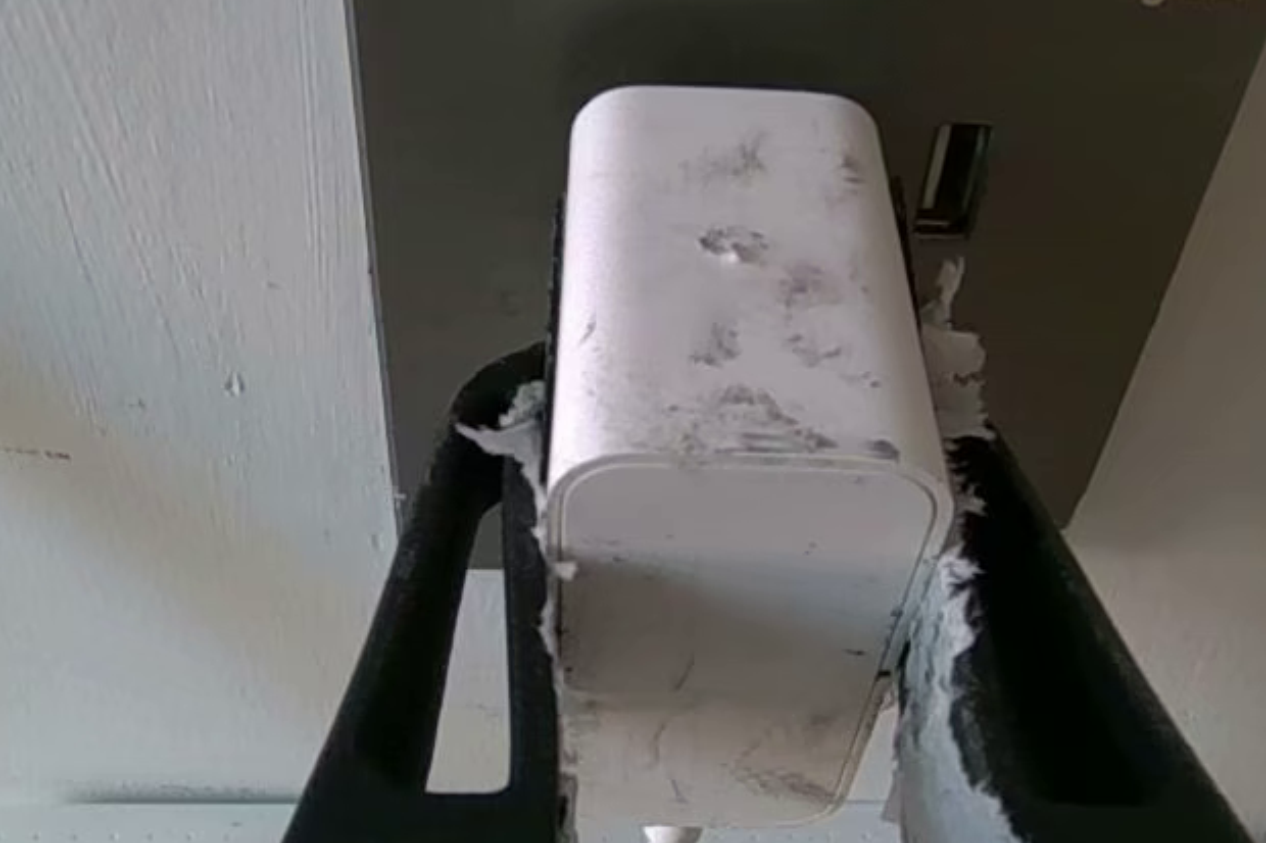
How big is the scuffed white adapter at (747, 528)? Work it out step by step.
Actual size ≈ 6.9 cm
Edges: (740, 823), (759, 91)
Size in the image = √((759 - 740)² + (823 - 91)²) = 732 px
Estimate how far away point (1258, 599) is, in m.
0.189
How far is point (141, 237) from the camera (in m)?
0.153
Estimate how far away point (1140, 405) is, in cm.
16.5
